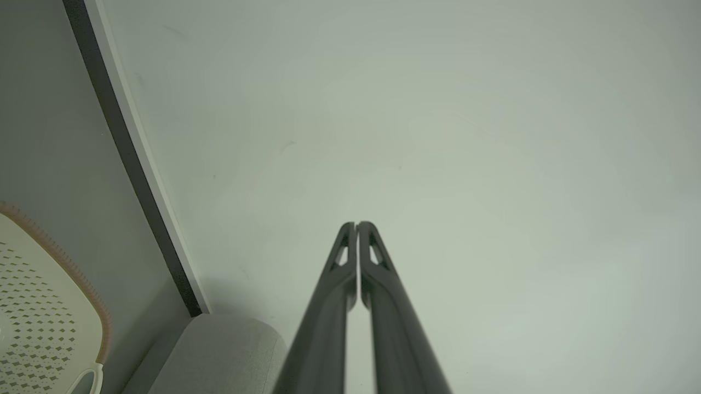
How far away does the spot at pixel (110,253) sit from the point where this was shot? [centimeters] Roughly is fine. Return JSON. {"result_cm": 55}
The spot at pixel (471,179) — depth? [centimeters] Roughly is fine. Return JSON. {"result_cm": 61}
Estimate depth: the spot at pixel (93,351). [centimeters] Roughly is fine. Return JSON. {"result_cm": 37}
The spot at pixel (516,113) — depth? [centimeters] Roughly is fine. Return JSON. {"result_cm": 53}
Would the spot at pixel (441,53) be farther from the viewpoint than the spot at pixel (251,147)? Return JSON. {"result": false}
